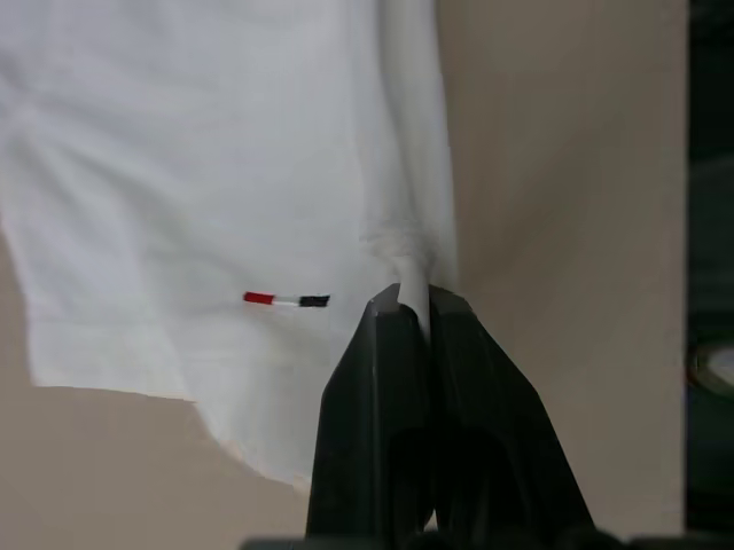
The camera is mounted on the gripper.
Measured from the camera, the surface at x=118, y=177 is 176 millimetres away.
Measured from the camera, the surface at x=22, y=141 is 184 millimetres away.
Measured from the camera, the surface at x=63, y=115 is 181 millimetres away.
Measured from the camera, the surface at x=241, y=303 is 155 millimetres away.
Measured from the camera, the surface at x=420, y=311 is 78 millimetres away.
